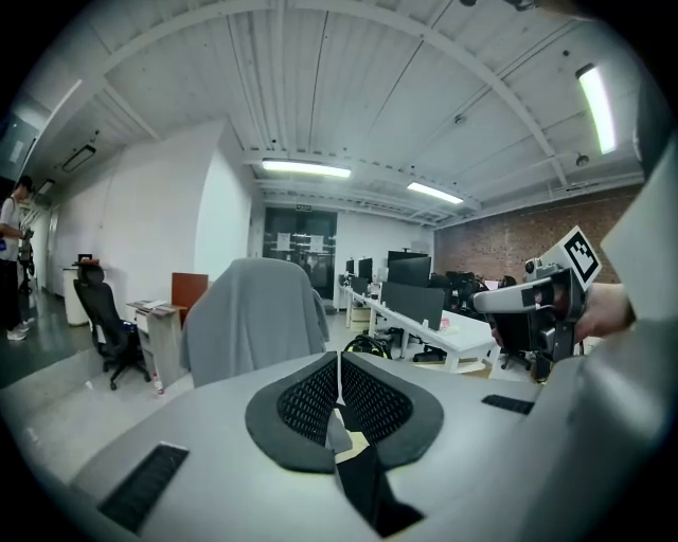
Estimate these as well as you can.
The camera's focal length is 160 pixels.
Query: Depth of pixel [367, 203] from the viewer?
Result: About 3.89 meters.
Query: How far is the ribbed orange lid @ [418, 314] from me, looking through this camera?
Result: Not in this picture.
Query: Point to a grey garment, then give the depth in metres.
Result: [254, 319], 0.42 meters
